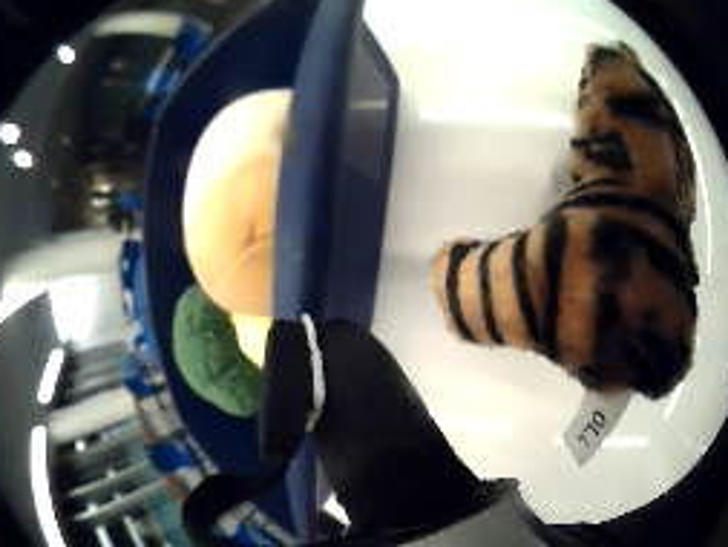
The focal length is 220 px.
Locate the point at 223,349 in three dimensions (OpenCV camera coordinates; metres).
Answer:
(-0.120, 0.067, 0.163)

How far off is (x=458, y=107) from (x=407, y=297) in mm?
147

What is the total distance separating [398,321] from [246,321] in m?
0.120

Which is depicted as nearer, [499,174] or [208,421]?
[499,174]

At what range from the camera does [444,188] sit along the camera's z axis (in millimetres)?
149

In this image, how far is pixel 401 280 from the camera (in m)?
0.169

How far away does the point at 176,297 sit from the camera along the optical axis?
0.653 ft

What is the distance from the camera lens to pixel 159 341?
187 millimetres

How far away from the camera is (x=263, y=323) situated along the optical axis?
0.151 m

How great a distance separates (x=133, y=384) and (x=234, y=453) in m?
3.310

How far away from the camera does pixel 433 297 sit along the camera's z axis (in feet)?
0.527

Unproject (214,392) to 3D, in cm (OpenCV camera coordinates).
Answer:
(-13.0, 10.9, 15.4)

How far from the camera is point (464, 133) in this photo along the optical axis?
0.137 metres

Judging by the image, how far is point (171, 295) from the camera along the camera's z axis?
0.635ft

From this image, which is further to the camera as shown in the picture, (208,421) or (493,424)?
(208,421)

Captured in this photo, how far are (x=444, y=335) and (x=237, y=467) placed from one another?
0.254 metres

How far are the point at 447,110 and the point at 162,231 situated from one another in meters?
0.289

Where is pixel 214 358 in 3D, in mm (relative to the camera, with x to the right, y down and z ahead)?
(-126, 74, 157)

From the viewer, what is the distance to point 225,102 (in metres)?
0.162
